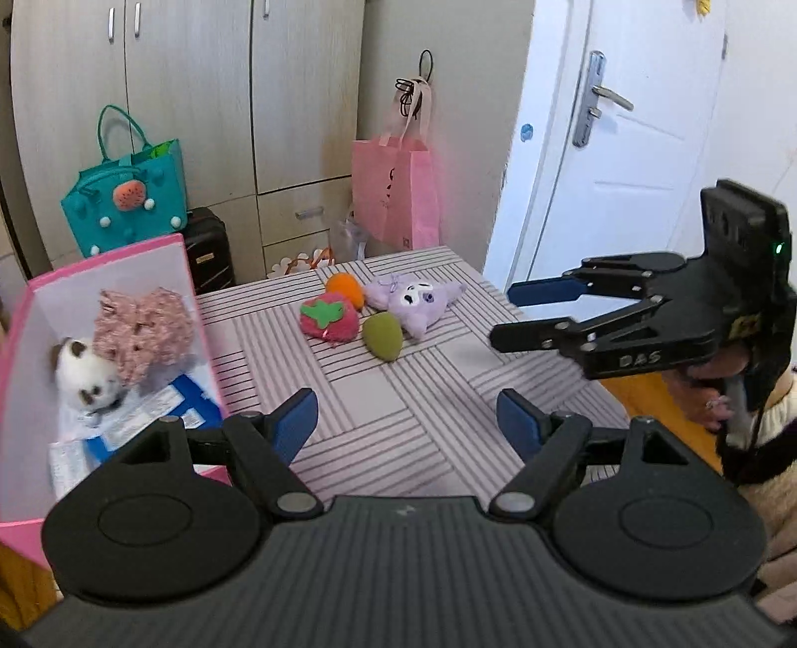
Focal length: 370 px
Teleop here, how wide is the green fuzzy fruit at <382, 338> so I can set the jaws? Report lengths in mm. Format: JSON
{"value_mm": 41}
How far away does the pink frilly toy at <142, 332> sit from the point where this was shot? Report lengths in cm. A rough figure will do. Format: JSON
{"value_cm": 28}
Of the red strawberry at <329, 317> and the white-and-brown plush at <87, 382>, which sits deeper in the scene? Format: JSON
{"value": "red strawberry"}
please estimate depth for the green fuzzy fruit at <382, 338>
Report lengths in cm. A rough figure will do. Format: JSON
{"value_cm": 38}
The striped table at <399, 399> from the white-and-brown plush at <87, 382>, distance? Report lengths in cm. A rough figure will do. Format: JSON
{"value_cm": 30}
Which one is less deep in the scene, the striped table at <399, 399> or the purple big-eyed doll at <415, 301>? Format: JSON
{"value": "striped table"}
